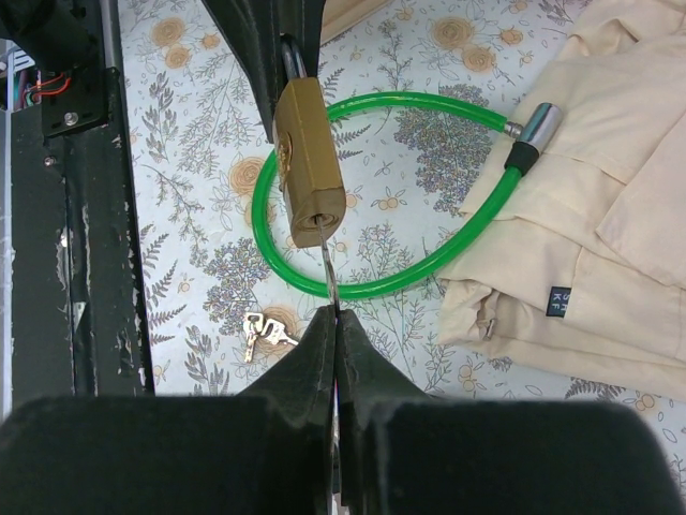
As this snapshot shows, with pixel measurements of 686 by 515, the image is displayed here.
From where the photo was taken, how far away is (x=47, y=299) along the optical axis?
1.356ft

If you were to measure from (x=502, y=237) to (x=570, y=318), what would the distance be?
7.1cm

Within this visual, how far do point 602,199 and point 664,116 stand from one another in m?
0.069

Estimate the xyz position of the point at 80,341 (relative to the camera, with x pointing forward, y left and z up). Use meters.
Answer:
(0.397, 0.227, -0.073)

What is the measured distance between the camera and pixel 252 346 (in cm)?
37.4

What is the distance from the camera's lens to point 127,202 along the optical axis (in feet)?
1.440

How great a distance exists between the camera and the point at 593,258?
318 mm

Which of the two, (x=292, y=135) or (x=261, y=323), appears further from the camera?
(x=261, y=323)

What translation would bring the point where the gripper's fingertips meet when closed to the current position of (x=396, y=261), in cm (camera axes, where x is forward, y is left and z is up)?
(23.2, -4.5, 1.7)

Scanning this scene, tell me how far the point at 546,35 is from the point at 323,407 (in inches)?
18.33

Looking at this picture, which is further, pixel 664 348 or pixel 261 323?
pixel 261 323

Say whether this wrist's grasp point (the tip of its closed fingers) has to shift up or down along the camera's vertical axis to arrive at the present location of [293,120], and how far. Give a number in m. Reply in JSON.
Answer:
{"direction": "up", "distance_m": 0.061}

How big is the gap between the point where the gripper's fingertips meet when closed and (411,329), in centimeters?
22.3

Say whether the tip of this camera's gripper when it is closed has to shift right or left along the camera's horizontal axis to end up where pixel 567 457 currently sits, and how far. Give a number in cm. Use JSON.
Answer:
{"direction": "right", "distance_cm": 1.7}

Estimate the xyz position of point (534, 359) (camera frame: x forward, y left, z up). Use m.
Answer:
(0.323, -0.133, -0.072)

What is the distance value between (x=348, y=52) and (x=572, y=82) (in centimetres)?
21.0

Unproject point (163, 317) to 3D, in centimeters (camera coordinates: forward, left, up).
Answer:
(39.6, 15.4, -5.1)

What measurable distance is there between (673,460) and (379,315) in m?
0.221

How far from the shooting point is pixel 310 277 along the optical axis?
15.28 inches

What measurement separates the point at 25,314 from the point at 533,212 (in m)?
0.437

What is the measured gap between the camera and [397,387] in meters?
0.084

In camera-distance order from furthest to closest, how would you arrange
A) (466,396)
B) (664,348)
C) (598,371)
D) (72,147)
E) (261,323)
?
(72,147), (261,323), (466,396), (598,371), (664,348)

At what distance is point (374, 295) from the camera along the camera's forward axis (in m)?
0.354

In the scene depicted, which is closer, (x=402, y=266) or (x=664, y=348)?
(x=664, y=348)

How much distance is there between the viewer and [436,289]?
1.210ft

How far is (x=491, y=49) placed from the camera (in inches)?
17.10

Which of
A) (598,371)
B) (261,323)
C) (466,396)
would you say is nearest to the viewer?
(598,371)
